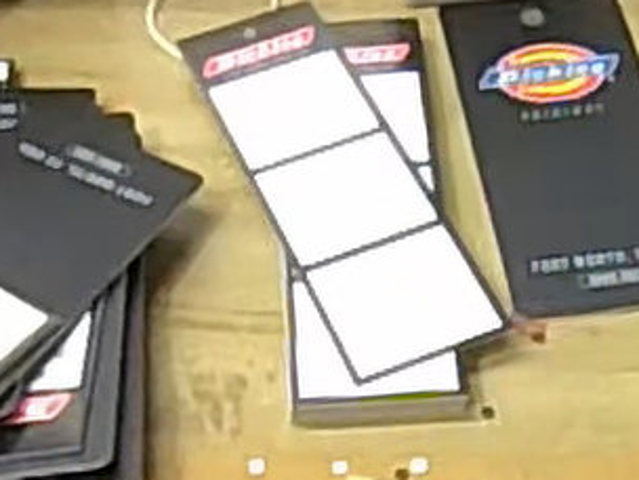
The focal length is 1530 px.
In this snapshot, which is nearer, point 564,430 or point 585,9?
point 564,430

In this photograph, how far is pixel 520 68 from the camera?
0.40m

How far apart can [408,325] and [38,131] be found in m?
0.10

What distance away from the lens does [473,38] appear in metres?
0.41

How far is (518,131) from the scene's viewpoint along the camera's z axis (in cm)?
38.7

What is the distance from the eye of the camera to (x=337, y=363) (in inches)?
13.13

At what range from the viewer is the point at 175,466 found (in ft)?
1.07

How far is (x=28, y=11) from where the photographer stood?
0.42 meters

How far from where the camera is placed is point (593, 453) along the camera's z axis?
32.5 cm

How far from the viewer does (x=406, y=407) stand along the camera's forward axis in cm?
33.2

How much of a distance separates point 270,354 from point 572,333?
6.9 cm

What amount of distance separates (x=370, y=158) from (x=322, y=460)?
0.08 metres

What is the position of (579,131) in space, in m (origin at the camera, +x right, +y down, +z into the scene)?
(0.066, -0.027, 0.387)

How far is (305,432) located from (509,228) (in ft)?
0.24

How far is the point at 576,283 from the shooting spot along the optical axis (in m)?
0.35

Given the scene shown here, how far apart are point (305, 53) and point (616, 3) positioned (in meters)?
0.09

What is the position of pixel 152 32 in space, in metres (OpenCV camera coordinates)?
(-0.045, -0.056, 0.414)

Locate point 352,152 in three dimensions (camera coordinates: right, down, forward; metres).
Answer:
(0.008, -0.021, 0.373)

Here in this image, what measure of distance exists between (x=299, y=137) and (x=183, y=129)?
0.04 meters
